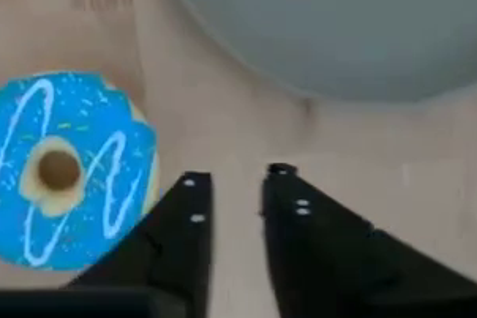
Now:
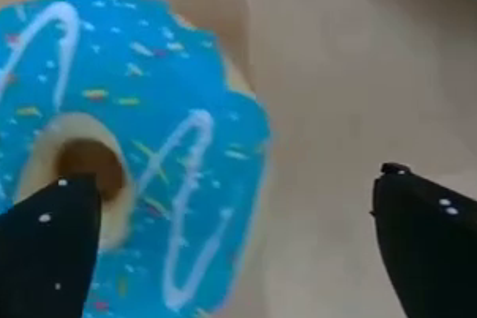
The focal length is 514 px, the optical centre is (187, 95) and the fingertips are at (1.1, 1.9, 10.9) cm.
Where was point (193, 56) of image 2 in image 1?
[114, 104]
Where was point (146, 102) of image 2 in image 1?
[91, 128]
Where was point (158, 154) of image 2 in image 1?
[97, 156]
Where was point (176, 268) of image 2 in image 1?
[109, 215]
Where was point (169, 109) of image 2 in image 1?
[103, 131]
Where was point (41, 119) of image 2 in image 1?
[35, 140]
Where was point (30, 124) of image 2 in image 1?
[29, 143]
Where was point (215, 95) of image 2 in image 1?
[126, 123]
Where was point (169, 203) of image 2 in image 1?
[104, 180]
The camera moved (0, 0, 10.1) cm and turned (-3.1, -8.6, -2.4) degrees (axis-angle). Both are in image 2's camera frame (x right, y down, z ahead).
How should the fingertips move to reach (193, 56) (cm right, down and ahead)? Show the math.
Same point in image 1: (114, 104)
Lens distortion: small
With the camera's turn undone = (114, 104) rotated by (3.1, 8.6, 2.4) degrees = (192, 75)
Shift in y = 75 - 56 = 19 px
Pixels from centre = 75 - 95 = -20 px
Depth = (focal length * move down - pixels from centre * move ahead) / shift = (514 * 0 - (-20) * 10.1) / 19 = (0 - (-202)) / 19 = 202 / 19 = 10.6 cm
Right of the camera = (x - centre x) * depth / focal length = (193 - 187) * 10.6 / 514 = 0.1 cm
Down from the camera = (y - centre y) * depth / focal length = (56 - 95) * 10.6 / 514 = -0.8 cm
From the fingertips = (right, down, depth) - fingertips = (0.1, -0.8, 10.6) - (1.1, 1.9, 10.9) = (-1.0, -2.7, -0.3) cm
Is that point where the fingertips would close? no
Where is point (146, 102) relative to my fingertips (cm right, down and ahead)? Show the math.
Same point in image 1: (91, 128)
Lens distortion: small, but there's too little parallax to triangulate reliably
Depth by eye ~ 9.8 cm
Right of the camera = (x - centre x) * depth / focal length = (146 - 187) * 9.8 / 514 = -0.8 cm
Down from the camera = (y - centre y) * depth / focal length = (102 - 95) * 9.8 / 514 = 0.1 cm
From the fingertips = (right, down, depth) - fingertips = (-0.8, 0.1, 9.8) - (1.1, 1.9, 10.9) = (-1.9, -1.8, -1.1) cm
Is that point where the fingertips would close? no
